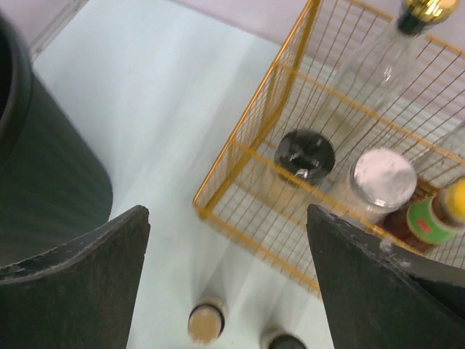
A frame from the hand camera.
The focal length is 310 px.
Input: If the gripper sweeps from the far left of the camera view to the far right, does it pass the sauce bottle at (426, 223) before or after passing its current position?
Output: after
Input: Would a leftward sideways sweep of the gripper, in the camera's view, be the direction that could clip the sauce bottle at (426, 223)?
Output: no
